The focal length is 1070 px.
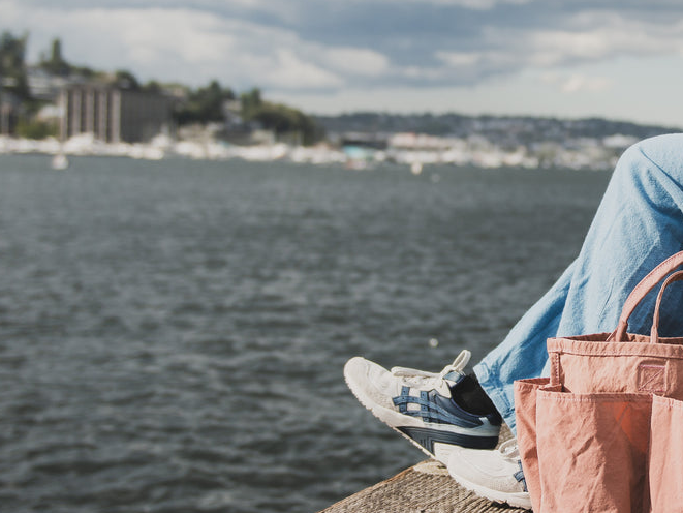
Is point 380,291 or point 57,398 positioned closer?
point 57,398

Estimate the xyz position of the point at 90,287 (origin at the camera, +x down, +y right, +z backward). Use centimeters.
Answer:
(66, -529, -2294)

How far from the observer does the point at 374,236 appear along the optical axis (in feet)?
127

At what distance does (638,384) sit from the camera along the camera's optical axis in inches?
80.3

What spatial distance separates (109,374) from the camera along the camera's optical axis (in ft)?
41.9

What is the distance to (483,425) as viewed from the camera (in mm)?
2933

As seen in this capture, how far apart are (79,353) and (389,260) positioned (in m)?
15.5

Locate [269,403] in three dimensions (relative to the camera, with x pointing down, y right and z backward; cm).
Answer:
(152, -74, -1097)

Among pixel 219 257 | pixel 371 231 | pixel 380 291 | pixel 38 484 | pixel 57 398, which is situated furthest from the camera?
pixel 371 231

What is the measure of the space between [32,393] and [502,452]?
9588mm

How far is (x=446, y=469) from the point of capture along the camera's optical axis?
9.64ft

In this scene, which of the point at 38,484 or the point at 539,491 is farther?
the point at 38,484

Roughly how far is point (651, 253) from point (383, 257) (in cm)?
2777

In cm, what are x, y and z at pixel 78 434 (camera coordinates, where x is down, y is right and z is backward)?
(160, -235, -965)

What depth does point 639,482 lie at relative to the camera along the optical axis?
6.77ft

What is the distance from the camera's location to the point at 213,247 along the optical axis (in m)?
34.0

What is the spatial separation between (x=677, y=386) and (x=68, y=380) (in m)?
11.1

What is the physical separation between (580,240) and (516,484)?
38.8m

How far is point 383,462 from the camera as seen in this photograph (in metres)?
8.77

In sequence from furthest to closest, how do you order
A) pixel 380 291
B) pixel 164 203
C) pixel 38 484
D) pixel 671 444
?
pixel 164 203
pixel 380 291
pixel 38 484
pixel 671 444

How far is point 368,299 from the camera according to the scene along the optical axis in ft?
66.9

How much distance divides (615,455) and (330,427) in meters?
8.07

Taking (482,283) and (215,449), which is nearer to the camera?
(215,449)
